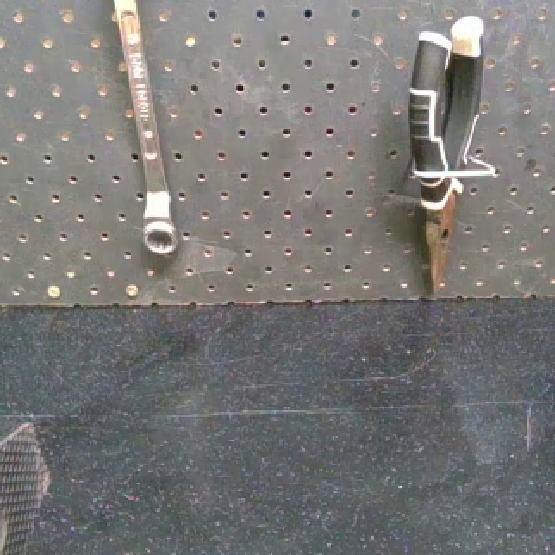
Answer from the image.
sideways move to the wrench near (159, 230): left 10.1 cm
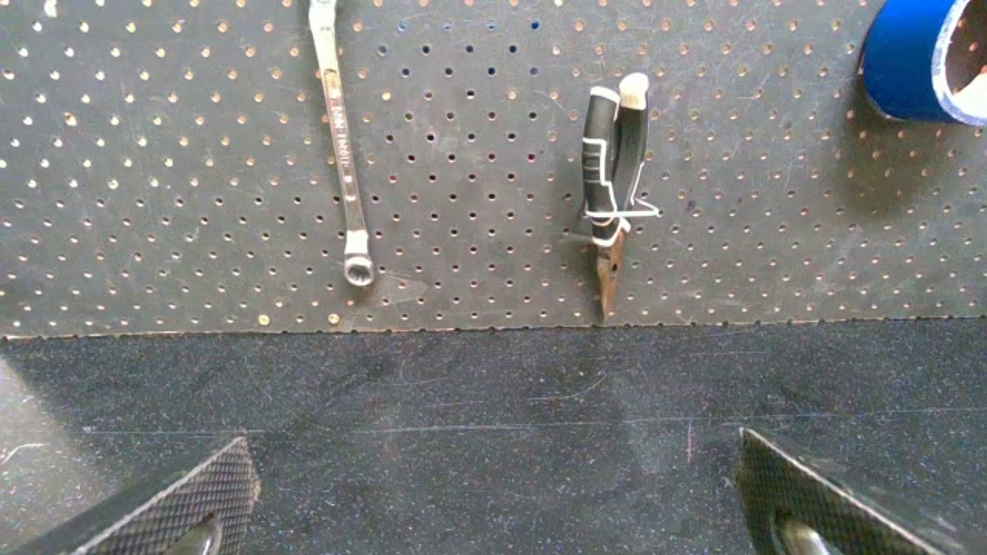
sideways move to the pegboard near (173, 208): left 22.4 cm
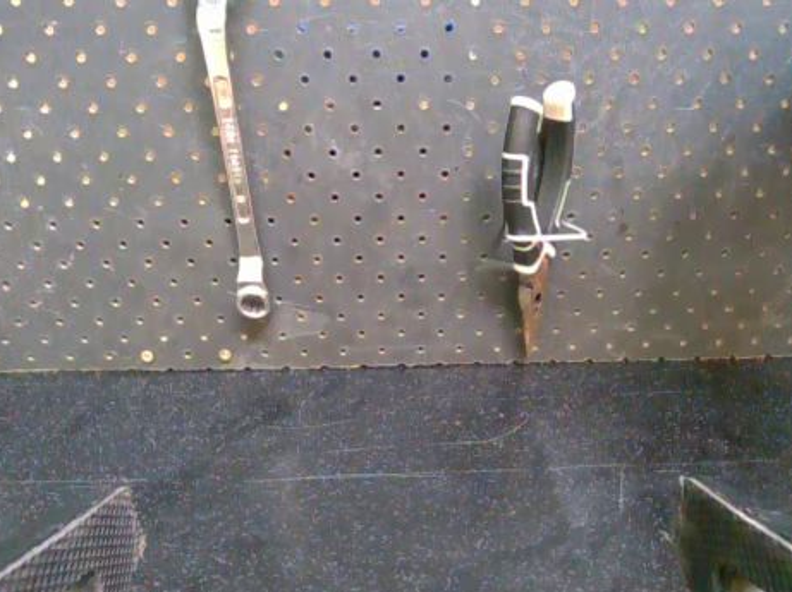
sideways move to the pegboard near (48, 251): left 22.6 cm
